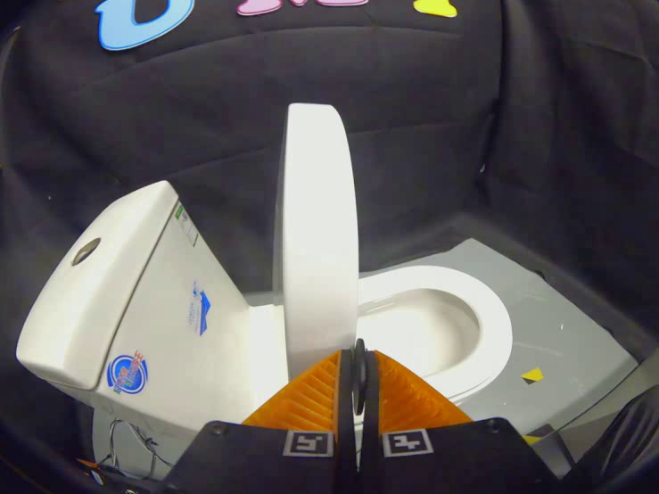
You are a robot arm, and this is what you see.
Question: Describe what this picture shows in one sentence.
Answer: A gripper with orange ribbed fingers is in front of a white toilet with its lid raised, set against a dark cloth backdrop.

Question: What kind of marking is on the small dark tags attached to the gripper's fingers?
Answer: The tags have a blocky, pixel-like black and white pattern.

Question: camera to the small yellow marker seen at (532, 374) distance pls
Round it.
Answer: 68 centimeters

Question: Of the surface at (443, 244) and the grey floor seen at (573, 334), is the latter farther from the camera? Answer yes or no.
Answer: No

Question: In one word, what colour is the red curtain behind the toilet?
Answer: Black

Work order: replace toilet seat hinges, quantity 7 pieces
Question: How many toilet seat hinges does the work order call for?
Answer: The work order calls for 7 pieces.

